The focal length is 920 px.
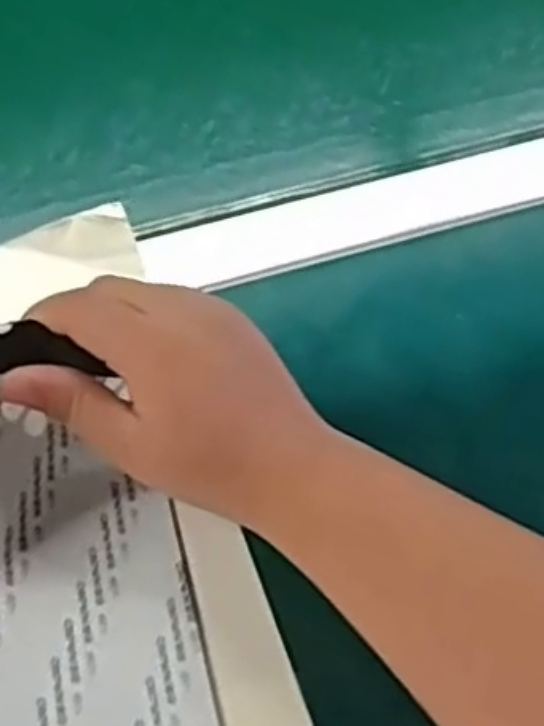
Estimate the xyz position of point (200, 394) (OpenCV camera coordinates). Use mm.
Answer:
(-26, 9, 333)

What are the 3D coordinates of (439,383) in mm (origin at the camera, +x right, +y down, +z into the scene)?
(73, 6, 416)

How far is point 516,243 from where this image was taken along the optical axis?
46.2cm

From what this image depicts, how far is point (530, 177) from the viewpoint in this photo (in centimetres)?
48.0

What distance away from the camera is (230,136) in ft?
1.653

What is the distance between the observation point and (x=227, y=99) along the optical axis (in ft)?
1.708

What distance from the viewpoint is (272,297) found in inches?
17.30

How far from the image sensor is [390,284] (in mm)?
448

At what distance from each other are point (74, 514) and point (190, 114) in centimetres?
24.5

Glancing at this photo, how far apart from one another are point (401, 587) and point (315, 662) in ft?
0.148

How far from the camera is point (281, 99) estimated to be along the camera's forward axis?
0.523 metres

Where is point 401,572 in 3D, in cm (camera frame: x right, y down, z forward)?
(4.4, 6.8, 33.8)

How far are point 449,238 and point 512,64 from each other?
15.0 cm

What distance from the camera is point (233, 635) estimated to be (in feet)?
1.178

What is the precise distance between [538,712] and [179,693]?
0.389ft

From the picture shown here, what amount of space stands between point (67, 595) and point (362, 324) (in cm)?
17.3

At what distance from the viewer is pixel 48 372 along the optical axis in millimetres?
329
